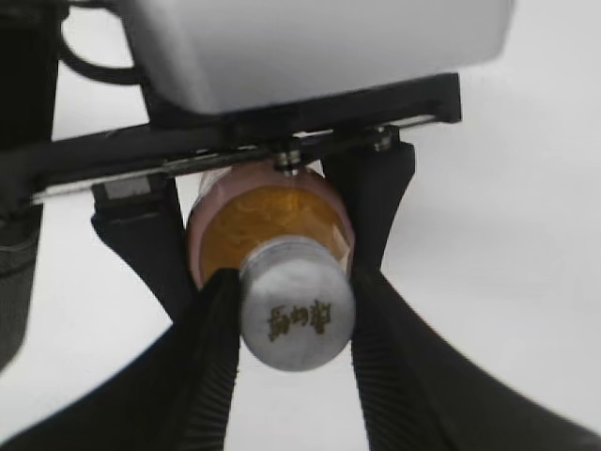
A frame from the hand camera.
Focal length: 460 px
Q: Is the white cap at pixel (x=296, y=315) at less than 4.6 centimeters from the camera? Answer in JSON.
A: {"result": false}
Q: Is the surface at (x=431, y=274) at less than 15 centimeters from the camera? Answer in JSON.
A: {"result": false}
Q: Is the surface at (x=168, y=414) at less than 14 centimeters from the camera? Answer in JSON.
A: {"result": true}
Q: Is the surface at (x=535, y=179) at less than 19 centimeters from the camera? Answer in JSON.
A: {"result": false}
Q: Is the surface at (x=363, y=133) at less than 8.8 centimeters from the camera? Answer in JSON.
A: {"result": false}
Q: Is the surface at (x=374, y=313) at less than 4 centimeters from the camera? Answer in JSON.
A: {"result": false}
